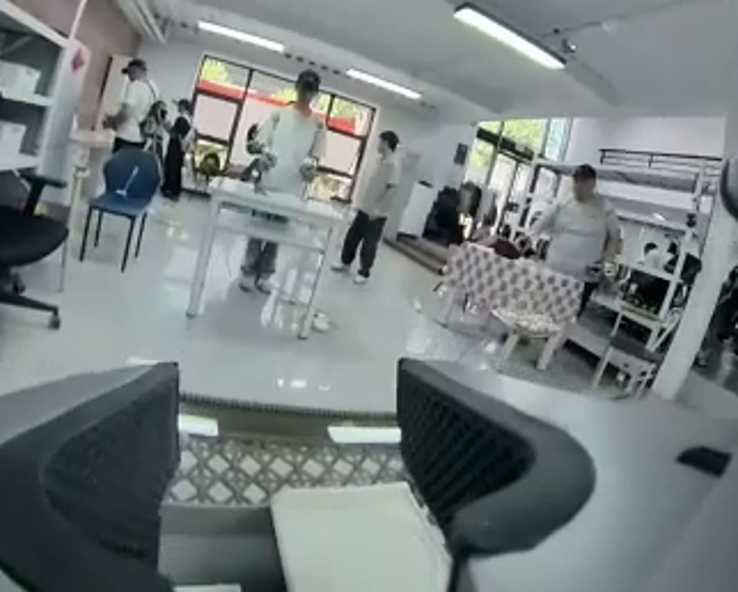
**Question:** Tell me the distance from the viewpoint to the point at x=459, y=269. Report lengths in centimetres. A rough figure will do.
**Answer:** I'd say 294 cm.

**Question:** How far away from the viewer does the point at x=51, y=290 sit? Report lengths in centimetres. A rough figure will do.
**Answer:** Somewhere near 140 cm.

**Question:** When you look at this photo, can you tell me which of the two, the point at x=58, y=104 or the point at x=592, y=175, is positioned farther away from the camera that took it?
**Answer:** My answer is the point at x=592, y=175.

